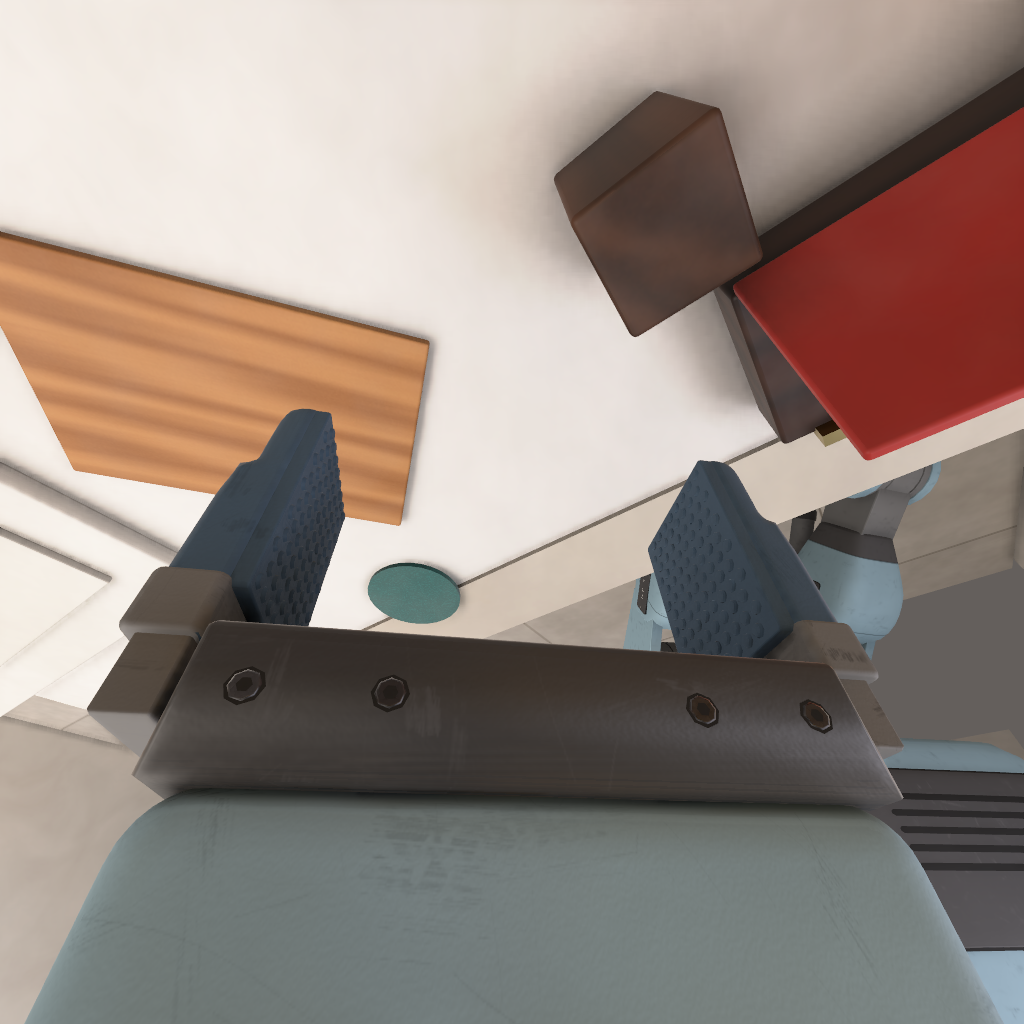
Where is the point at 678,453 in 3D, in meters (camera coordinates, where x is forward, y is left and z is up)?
(0.377, -0.136, 0.048)

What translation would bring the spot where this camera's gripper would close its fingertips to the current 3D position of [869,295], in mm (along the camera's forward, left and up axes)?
(58, -147, 83)

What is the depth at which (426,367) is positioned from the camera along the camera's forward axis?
1.049 feet

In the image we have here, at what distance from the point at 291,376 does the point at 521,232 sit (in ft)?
0.582

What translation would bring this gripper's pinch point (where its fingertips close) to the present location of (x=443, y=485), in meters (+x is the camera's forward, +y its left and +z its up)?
(0.267, 0.059, 0.017)

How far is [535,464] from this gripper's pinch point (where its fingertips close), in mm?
255

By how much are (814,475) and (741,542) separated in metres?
0.355

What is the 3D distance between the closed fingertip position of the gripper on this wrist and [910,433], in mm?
141

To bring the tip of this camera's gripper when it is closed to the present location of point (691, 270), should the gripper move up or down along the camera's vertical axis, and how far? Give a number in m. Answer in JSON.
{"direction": "up", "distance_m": 0.095}

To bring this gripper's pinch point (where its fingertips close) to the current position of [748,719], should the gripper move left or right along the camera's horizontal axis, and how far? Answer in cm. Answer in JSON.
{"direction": "right", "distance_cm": 3.3}

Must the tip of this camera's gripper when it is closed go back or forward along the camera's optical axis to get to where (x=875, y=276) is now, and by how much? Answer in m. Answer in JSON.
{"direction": "forward", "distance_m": 0.060}

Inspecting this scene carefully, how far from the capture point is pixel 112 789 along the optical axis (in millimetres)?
2886

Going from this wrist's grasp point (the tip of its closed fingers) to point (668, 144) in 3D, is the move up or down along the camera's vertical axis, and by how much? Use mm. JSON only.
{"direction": "up", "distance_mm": 125}

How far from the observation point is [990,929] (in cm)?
42.1

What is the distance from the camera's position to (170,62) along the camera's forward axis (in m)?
0.211

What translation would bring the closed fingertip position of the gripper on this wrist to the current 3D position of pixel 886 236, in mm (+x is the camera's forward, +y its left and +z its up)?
(65, -160, 111)

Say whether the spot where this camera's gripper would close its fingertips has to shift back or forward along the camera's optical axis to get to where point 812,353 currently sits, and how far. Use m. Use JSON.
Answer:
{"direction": "forward", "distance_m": 0.061}

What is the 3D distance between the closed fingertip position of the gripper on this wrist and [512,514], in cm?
29.4

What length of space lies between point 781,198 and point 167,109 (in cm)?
31.6

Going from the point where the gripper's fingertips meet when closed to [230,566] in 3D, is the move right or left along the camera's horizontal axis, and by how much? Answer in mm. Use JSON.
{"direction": "left", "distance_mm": 47}
